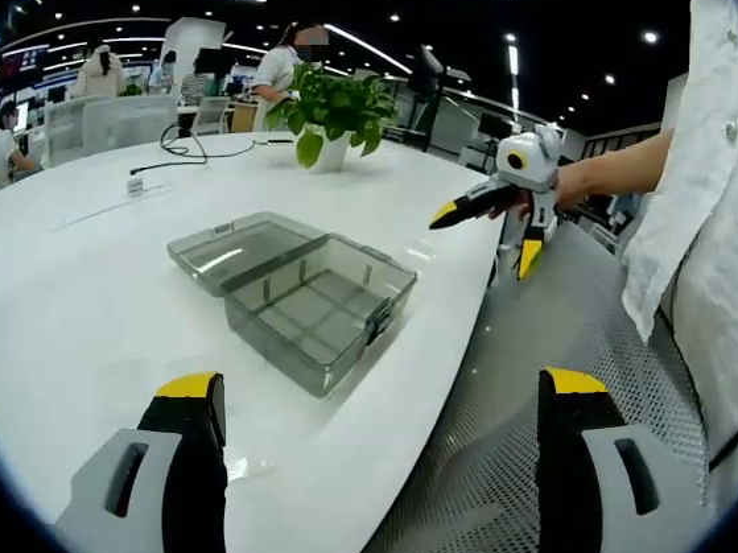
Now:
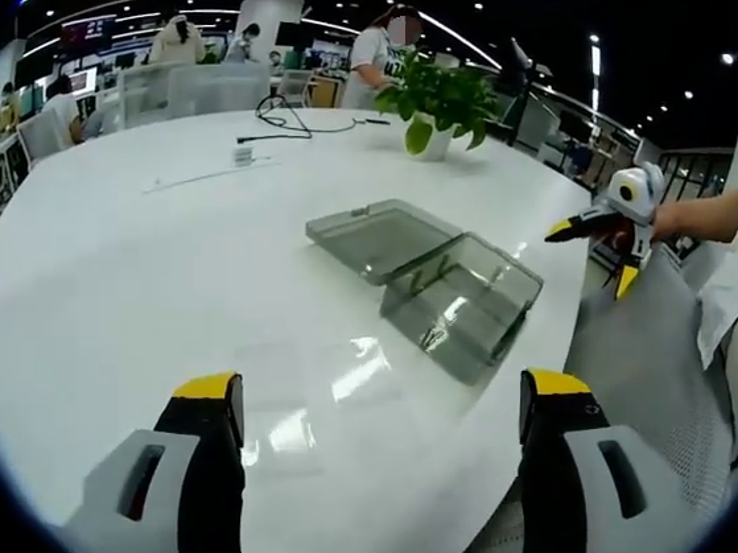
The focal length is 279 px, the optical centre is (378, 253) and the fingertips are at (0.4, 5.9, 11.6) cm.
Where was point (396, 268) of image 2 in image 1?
[232, 277]
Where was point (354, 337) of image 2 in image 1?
[199, 351]
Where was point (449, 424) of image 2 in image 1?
[296, 439]
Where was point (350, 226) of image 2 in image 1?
[213, 243]
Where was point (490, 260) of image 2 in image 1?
[358, 260]
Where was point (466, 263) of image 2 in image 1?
[335, 267]
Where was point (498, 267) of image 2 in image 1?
[368, 266]
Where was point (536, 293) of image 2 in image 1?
[407, 287]
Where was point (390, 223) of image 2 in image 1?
[257, 237]
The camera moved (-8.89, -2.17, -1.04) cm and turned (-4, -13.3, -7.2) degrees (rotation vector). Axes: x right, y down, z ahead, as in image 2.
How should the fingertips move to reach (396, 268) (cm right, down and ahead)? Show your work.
Same point in image 1: (232, 277)
Lens distortion: too large to triangulate
Depth by eye ≈ 25.5 cm
Right of the camera = (x − centre x) × depth / focal length = (396 − 378) × 25.5 / 279 = 1.6 cm
Down from the camera = (y − centre y) × depth / focal length = (268 − 253) × 25.5 / 279 = 1.4 cm
Offset = (right, down, depth) − fingertips = (1.6, 1.4, 25.5) − (0.4, 5.9, 11.6) = (1.2, -4.5, 13.9) cm
If I closed now, would that point be between the fingertips? no
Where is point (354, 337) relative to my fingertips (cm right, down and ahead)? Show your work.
Same point in image 1: (199, 351)
Lens distortion: too large to triangulate
Depth by eye ≈ 23.4 cm
Right of the camera ≈ -2.1 cm
Down from the camera ≈ 7.3 cm
Offset = (right, down, depth) − fingertips = (-2.1, 7.3, 23.4) − (0.4, 5.9, 11.6) = (-2.5, 1.4, 11.8) cm
If I closed now, would that point be between the fingertips? no
